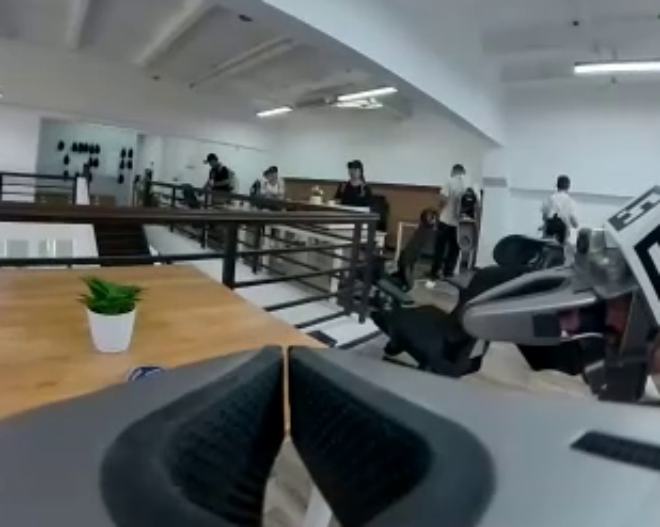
Q: What's the distance from my viewpoint to the point at <67, 355> in m? Use a full sentence.
A: From where the picture was taken, the point at <67, 355> is about 0.54 m away.
Q: What is the depth value of the point at <462, 156> in m? Use a full sentence.
A: The range from the camera to the point at <462, 156> is 4.96 m.
Q: Tell me which of the point at <391, 131> and the point at <171, 18> is more distant from the lens. Use a full sentence.
A: Seen from the camera, of the point at <391, 131> and the point at <171, 18> the further one is the point at <391, 131>.
Q: Does the point at <180, 348> or the point at <315, 314> sit farther from the camera? Use a full sentence.
A: Seen from the camera, of the point at <180, 348> and the point at <315, 314> the further one is the point at <315, 314>.
